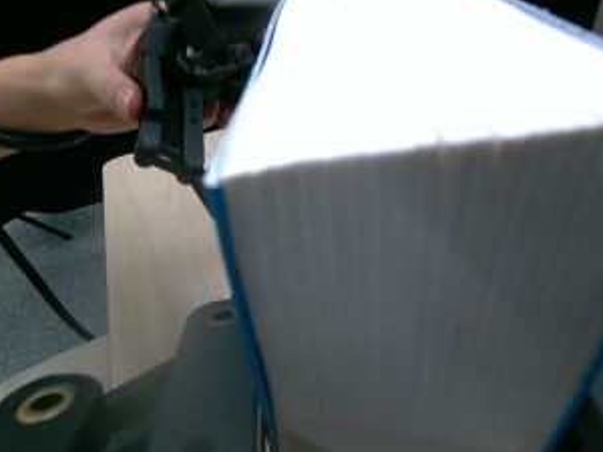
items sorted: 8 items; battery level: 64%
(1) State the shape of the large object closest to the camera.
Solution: A thick rectangular block
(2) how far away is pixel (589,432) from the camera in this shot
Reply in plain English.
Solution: The range from the camera to pixel (589,432) is 5.7 cm.
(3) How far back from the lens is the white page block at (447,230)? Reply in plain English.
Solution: The distance between the camera and the white page block at (447,230) comes out to 4.6 cm.
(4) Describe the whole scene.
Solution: A thick book with white pages and a blue cover fills much of the view, with dark gripper parts at the lower edge. Behind it, a hand holds a black mechanical device near a light wooden surface. Grey carpet and a dark cable are visible on the left.
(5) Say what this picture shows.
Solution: A thick book with a blue cover is seen up close from a camera on a gripper, with a hand holding a black device behind it.
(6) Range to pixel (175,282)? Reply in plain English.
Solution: Along the camera's viewing axis, pixel (175,282) is 40.0 cm out.
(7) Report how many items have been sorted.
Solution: 8 items have been sorted.
